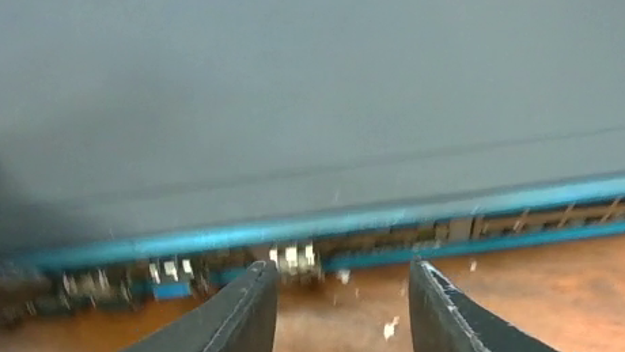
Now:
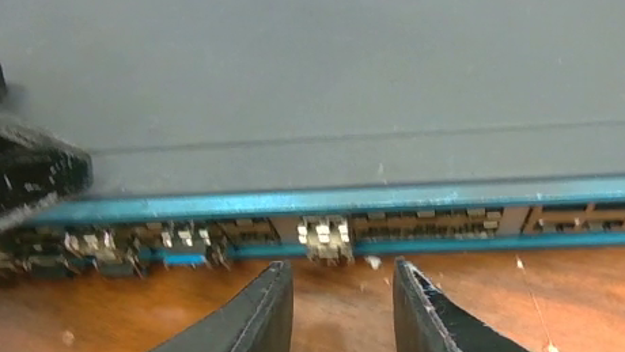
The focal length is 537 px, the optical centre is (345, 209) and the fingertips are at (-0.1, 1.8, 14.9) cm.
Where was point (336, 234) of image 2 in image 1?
[303, 257]
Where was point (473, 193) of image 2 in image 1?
[420, 210]
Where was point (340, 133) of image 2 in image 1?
[299, 165]
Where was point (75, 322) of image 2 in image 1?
out of view
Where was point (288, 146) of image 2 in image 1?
[254, 180]
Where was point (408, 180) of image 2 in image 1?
[361, 202]
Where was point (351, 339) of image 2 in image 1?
[328, 347]
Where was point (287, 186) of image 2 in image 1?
[256, 217]
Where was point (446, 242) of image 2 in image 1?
[405, 253]
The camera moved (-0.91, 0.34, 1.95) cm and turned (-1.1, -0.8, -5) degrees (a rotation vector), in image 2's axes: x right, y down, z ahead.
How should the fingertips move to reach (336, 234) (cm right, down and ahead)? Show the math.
In image 1: (303, 257)
Lens distortion: small
With the camera's turn undone = (303, 257) rotated by (1.1, 0.8, 5) degrees = (307, 243)
Parallax in x = 307 - 336 = -29 px
Pixels from centre = 307 - 345 = -38 px
Depth = (focal length * move right - pixels from centre * move ahead) / parallax = (537 * (-0.91) - (-38) * 1.95) / (-29) = (-488.67 - (-74.1)) / (-29) = -414.57 / (-29) = 14.3 cm
Right of the camera = (x - centre x) * depth / focal length = (336 - 345) * 14.3 / 537 = -0.2 cm
Down from the camera = (y - centre y) * depth / focal length = (234 - 209) * 14.3 / 537 = 0.7 cm
From the fingertips = (right, down, depth) - fingertips = (-0.2, 0.7, 14.3) - (-0.1, 1.8, 14.9) = (-0.1, -1.1, -0.6) cm
Between the fingers? maybe
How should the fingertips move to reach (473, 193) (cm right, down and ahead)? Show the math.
In image 1: (420, 210)
Lens distortion: small
With the camera's turn undone = (420, 210) rotated by (1.1, 0.8, 5) degrees = (428, 207)
Parallax in x = 428 - 473 = -45 px
Pixels from centre = 428 - 345 = 83 px
Depth = (focal length * move right - pixels from centre * move ahead) / parallax = (537 * (-0.91) - 83 * 1.95) / (-45) = (-488.67 - 161.85) / (-45) = -650.52 / (-45) = 14.5 cm
Right of the camera = (x - centre x) * depth / focal length = (473 - 345) * 14.5 / 537 = 3.5 cm
Down from the camera = (y - centre y) * depth / focal length = (193 - 209) * 14.5 / 537 = -0.4 cm
From the fingertips = (right, down, depth) - fingertips = (3.5, -0.4, 14.5) - (-0.1, 1.8, 14.9) = (3.6, -2.2, -0.4) cm
Between the fingers? maybe
